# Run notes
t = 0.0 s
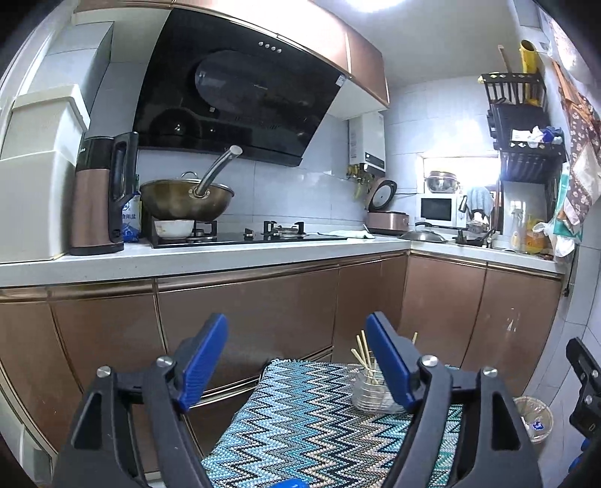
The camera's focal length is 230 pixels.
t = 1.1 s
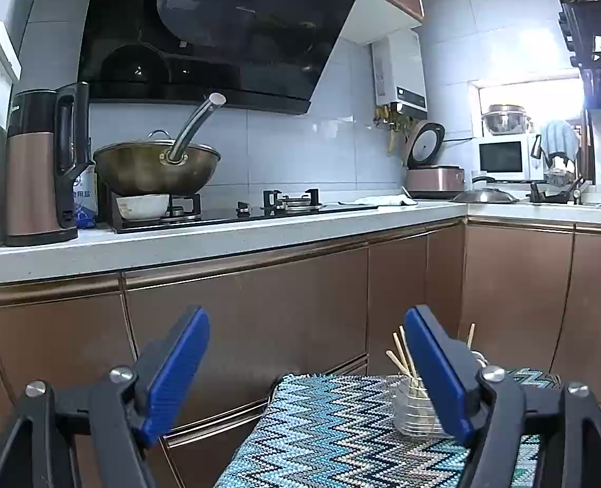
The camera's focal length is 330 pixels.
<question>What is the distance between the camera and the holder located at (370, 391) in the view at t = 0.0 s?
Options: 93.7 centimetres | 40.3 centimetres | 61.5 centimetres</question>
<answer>40.3 centimetres</answer>
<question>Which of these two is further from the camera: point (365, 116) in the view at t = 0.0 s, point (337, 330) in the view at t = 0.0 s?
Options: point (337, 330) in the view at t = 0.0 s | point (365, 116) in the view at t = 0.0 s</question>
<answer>point (365, 116) in the view at t = 0.0 s</answer>
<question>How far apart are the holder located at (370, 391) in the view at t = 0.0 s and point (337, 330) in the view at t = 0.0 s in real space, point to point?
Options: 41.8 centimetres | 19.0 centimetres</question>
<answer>41.8 centimetres</answer>
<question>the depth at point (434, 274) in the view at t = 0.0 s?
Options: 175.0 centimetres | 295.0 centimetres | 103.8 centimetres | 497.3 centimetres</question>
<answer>103.8 centimetres</answer>
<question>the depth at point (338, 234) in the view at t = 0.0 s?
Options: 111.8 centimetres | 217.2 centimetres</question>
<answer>111.8 centimetres</answer>
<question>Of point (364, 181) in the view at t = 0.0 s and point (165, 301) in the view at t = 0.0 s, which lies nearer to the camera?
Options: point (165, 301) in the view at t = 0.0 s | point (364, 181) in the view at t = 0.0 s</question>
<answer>point (165, 301) in the view at t = 0.0 s</answer>
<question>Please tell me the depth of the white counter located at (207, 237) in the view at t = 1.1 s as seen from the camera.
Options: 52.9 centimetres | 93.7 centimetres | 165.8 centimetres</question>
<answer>52.9 centimetres</answer>
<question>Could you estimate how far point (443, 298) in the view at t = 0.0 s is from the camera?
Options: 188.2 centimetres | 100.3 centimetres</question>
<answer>100.3 centimetres</answer>
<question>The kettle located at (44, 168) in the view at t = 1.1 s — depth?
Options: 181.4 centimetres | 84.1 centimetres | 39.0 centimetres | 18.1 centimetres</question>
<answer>39.0 centimetres</answer>
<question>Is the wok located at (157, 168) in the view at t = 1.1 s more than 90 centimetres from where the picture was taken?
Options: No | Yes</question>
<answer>No</answer>
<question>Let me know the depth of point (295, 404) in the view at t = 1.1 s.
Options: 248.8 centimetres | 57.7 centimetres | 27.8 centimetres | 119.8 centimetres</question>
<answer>57.7 centimetres</answer>
